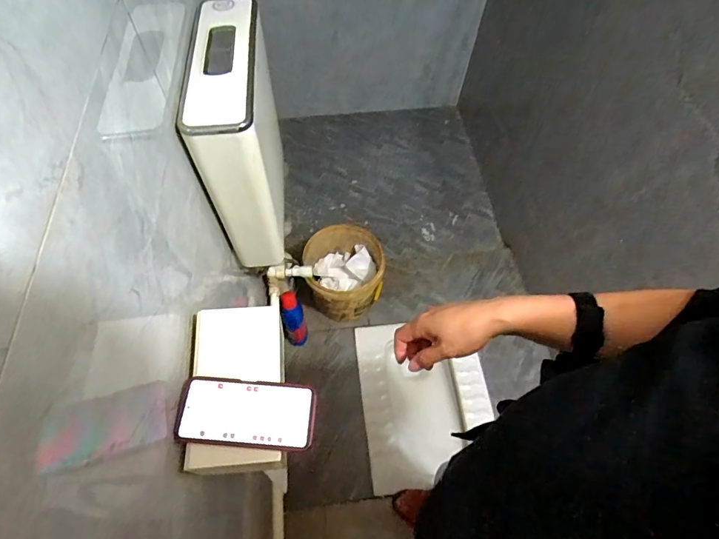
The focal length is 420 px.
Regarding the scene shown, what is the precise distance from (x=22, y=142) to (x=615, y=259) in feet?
4.133

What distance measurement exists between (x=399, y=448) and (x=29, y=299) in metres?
1.204

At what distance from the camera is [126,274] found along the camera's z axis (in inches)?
16.27

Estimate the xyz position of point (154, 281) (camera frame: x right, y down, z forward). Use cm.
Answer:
(-23.6, 1.4, 47.2)

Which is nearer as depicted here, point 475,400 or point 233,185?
point 233,185

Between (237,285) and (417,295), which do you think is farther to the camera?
(417,295)

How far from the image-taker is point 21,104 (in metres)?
0.284

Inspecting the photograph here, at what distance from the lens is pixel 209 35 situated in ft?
2.327

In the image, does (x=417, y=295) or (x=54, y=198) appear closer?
(x=54, y=198)

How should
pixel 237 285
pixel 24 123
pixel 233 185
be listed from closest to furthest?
pixel 24 123 < pixel 233 185 < pixel 237 285

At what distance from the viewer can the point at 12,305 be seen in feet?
0.850

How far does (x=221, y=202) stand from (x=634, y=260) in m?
1.013

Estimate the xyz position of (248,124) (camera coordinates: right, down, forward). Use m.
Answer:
(-0.161, -0.209, 0.600)

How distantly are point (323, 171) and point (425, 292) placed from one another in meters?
0.706

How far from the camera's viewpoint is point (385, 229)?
5.607 ft

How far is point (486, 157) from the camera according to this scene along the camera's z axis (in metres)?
1.910

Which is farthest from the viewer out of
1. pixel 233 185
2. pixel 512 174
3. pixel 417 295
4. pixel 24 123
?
pixel 512 174

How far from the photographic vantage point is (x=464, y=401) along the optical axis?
4.456ft

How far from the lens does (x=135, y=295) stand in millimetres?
430

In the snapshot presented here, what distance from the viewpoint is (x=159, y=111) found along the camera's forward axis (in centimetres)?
55.7

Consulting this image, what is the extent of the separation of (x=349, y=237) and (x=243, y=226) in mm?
626

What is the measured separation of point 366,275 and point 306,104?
1.030 m

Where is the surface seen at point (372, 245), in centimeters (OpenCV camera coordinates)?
(4.3, -8.0, 140.3)
